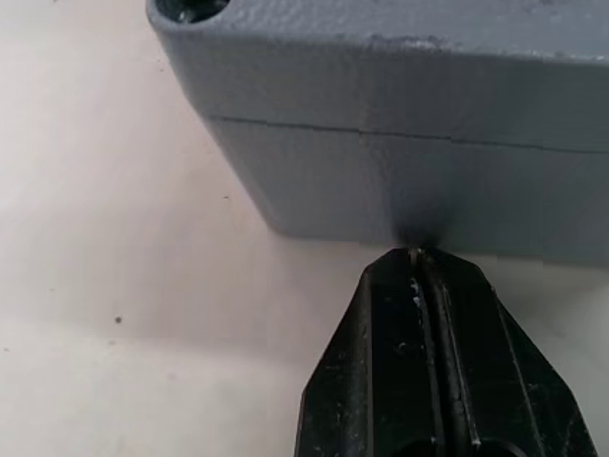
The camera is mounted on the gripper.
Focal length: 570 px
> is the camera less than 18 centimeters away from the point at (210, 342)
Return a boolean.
true
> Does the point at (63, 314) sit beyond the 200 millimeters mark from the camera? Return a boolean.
false
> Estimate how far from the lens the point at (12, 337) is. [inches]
4.1
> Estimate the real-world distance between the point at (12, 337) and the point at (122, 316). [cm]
2.0
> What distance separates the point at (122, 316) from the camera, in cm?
10.3
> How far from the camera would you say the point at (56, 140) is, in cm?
11.8
